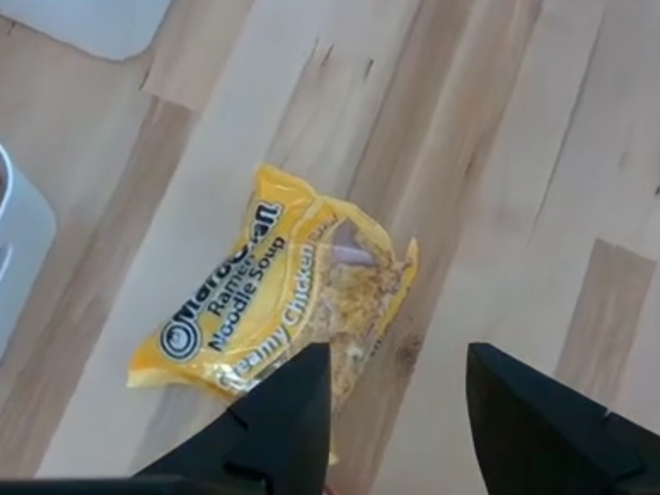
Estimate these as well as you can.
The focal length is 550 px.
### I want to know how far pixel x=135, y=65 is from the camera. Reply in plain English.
The camera is separated from pixel x=135, y=65 by 13.3 inches.

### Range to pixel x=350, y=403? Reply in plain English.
Pixel x=350, y=403 appears at a camera distance of 12.6 inches.

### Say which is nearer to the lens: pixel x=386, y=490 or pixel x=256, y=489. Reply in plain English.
Between pixel x=386, y=490 and pixel x=256, y=489, the one closer to the camera is pixel x=256, y=489.

